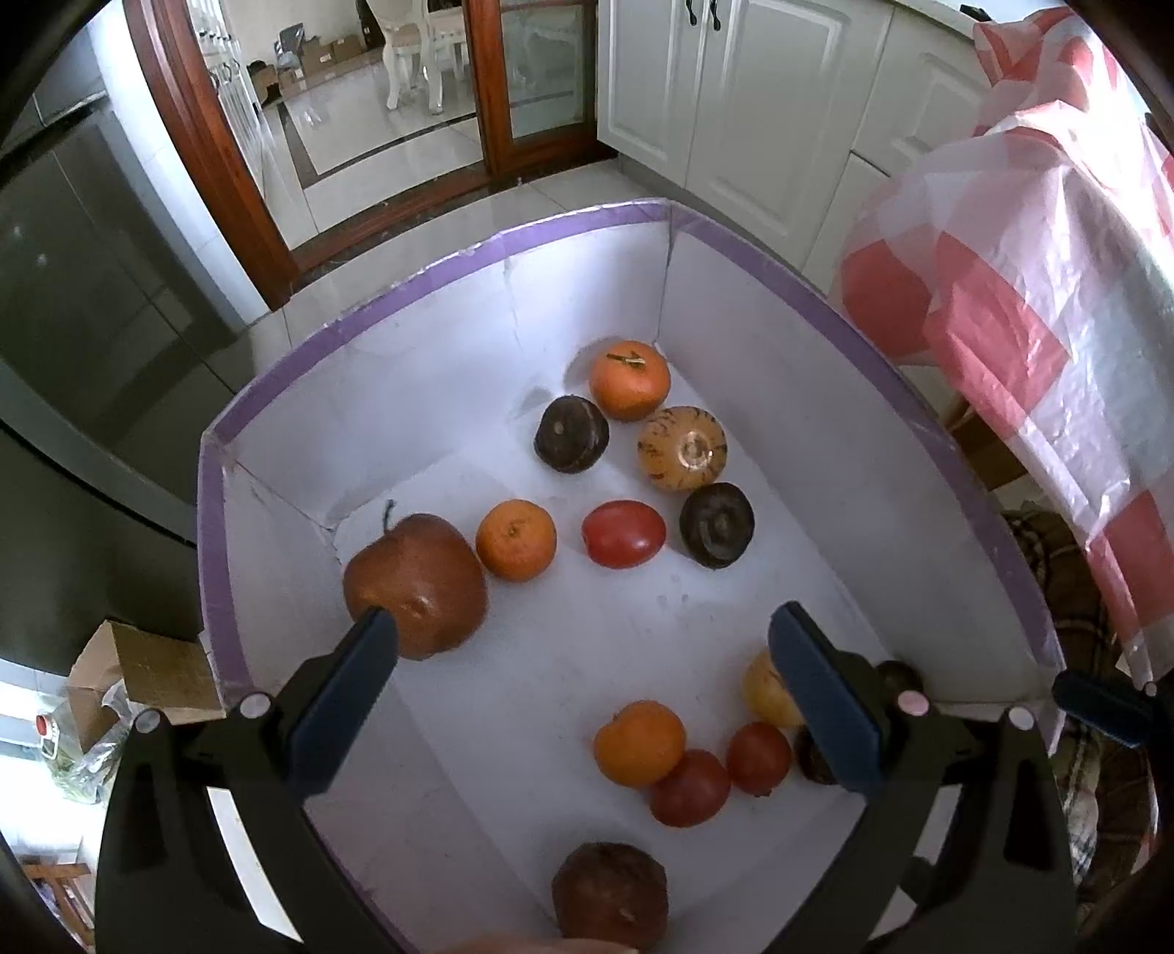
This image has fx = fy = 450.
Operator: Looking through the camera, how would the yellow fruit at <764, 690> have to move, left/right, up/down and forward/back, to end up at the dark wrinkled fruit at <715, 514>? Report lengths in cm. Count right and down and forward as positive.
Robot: [-1.7, -7.8, 3.7]
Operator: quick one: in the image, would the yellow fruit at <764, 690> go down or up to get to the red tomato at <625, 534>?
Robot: up
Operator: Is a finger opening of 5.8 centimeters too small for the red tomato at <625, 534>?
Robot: No
